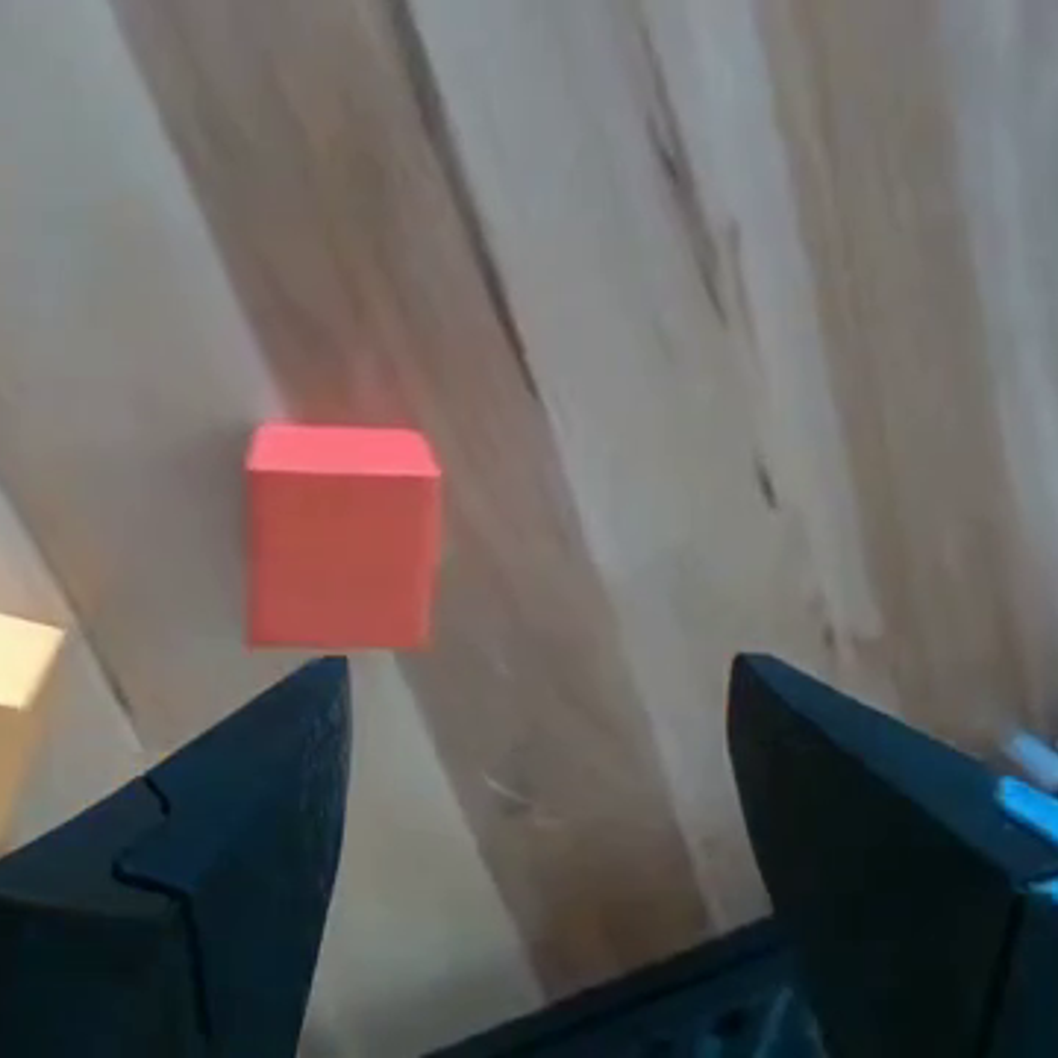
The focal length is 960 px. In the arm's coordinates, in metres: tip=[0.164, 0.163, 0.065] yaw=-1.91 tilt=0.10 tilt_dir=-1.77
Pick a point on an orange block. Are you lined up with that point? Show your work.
Orange block: at (339, 480)
Going straight down, the gripper lands at: (478, 502)
Gap right in the picture ≈ -0.024 m
Gap up in the picture ≈ 0.014 m
Picture right, in the arm's axes = (cos(yaw), sin(yaw)) = (cos(-1.91), sin(-1.91)) = (-0.333, -0.943)
Picture up, in the arm's axes = (-sin(yaw), cos(yaw)) = (0.943, -0.333)
Move = gap right × picture right + gap up × picture up = -0.024 × (-0.333, -0.943) + 0.014 × (0.943, -0.333) = (0.021, 0.018) m
Goal = tip + move = (0.164, 0.163) + (0.021, 0.018) = (0.185, 0.181) m
Distance to move = √(0.021² + 0.018²) = 0.028 m
Lined up (within 0.02 m)? 0.028 ≥ 0.02, so no
